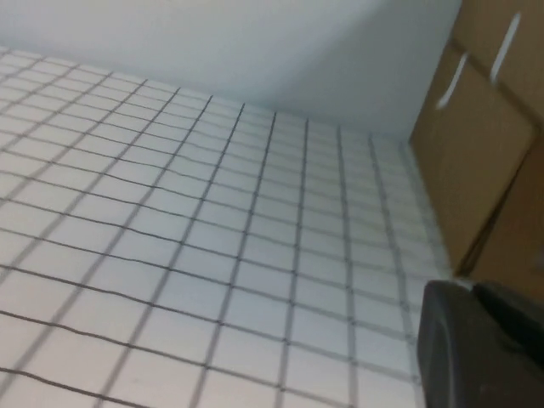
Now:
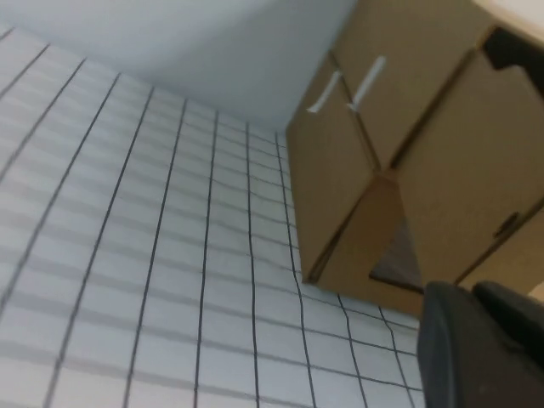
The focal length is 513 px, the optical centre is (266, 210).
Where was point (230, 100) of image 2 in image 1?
[351, 116]
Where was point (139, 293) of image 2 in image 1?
[289, 279]
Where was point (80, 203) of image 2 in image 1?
[224, 203]
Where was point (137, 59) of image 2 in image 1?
[260, 87]
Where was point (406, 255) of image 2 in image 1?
out of view
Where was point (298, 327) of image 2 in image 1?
hidden
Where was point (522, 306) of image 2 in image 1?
on the gripper
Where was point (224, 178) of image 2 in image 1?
[356, 183]
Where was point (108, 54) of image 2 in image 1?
[234, 86]
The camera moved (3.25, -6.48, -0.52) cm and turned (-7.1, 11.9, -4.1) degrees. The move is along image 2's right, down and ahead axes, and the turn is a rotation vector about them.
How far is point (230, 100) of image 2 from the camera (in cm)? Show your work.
In image 1: (351, 116)
Lens distortion: small
Without the rotation = (351, 116) rotated by (7.1, -11.9, 4.1) degrees = (253, 53)
Parallax in y = 53 - 100 = -47 px
Pixels from centre = 53 - 210 = -157 px
Depth = (focal length · move down - pixels from centre · move ahead) / parallax = (513 · (-6.48) - (-157) · (-0.52)) / (-47) = (-3324.24 - 81.64) / (-47) = -3405.88 / (-47) = 72.5 cm
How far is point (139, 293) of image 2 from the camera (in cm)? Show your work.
In image 1: (289, 279)
Lens distortion: small
Without the rotation = (289, 279) rotated by (7.1, -11.9, 4.1) degrees = (179, 213)
Parallax in y = 213 - 293 = -80 px
Pixels from centre = 213 - 210 = 3 px
Depth = (focal length · move down - pixels from centre · move ahead) / parallax = (513 · (-6.48) - 3 · (-0.52)) / (-80) = (-3324.24 - (-1.56)) / (-80) = -3322.68 / (-80) = 41.5 cm
